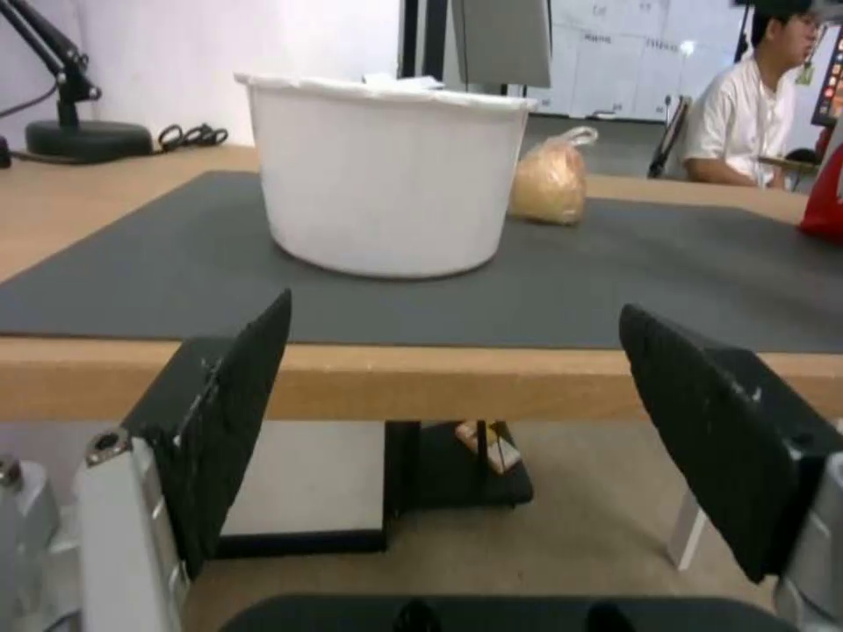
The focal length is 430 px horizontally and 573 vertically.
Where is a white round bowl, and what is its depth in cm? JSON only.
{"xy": [387, 181], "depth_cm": 26.2}
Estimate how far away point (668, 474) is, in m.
1.417
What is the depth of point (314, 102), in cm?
24.8
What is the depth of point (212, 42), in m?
0.732
